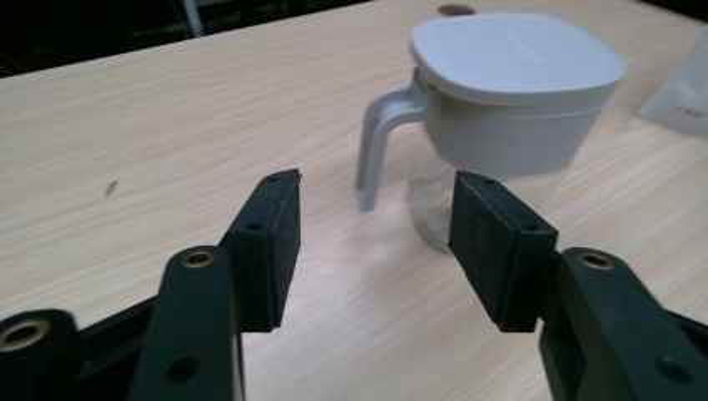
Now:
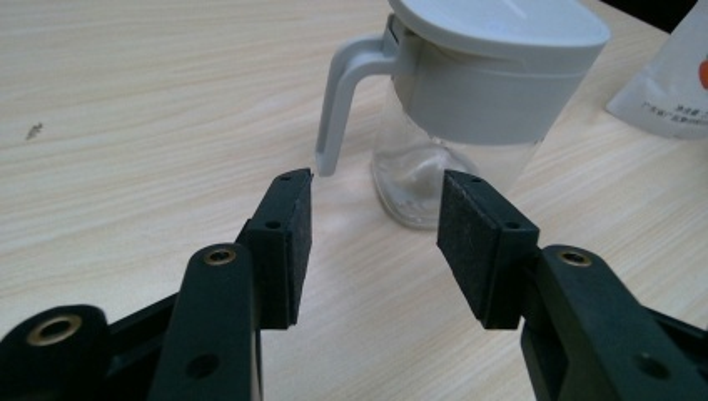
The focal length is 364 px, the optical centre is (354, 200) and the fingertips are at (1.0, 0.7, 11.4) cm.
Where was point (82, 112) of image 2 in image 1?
[148, 167]
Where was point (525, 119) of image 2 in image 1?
[548, 152]
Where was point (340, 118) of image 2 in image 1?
[377, 160]
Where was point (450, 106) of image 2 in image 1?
[477, 145]
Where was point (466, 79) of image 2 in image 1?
[488, 124]
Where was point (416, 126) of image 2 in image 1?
[446, 163]
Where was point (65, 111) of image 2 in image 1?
[135, 167]
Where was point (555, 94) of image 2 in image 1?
[575, 127]
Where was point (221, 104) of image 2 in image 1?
[264, 147]
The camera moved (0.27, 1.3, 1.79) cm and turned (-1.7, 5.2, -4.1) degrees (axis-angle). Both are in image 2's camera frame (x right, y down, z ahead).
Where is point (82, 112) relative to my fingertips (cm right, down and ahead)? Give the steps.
In image 1: (148, 167)
Lens distortion: small
Corrected for the turn = (148, 167) rotated by (1.7, -5.2, 4.1) degrees = (105, 137)
Shift in y = 137 − 112 = 25 px
Pixels from centre = 137 − 200 = -63 px
Depth = (focal length × move down − pixels from centre × move ahead) / shift = (364 × 1.3 − (-63) × 1.79) / 25 = (473.2 − (-112.77)) / 25 = 585.97 / 25 = 23.4 cm
Right of the camera ≈ -17.7 cm
Down from the camera ≈ -5.7 cm
Offset = (right, down, depth) − fingertips = (-17.7, -5.7, 23.4) − (1.0, 0.7, 11.4) = (-18.7, -6.4, 12.0) cm
Is that point where the fingertips would close? no
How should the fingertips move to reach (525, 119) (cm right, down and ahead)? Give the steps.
In image 1: (548, 152)
Lens distortion: small
Corrected for the turn = (548, 152) rotated by (1.7, -5.2, 4.1) degrees = (511, 156)
Shift in y = 156 − 119 = 37 px
Pixels from centre = 156 − 200 = -44 px
Depth = (focal length × move down − pixels from centre × move ahead) / shift = (364 × 1.3 − (-44) × 1.79) / 37 = (473.2 − (-78.76)) / 37 = 551.96 / 37 = 14.9 cm
Right of the camera = (x − centre x) × depth / focal length = (525 − 354) × 14.9 / 364 = 7.0 cm
Down from the camera = (y − centre y) × depth / focal length = (119 − 200) × 14.9 / 364 = -3.3 cm
Offset = (right, down, depth) − fingertips = (7.0, -3.3, 14.9) − (1.0, 0.7, 11.4) = (6.0, -4.0, 3.5) cm
Is that point where the fingertips would close? no
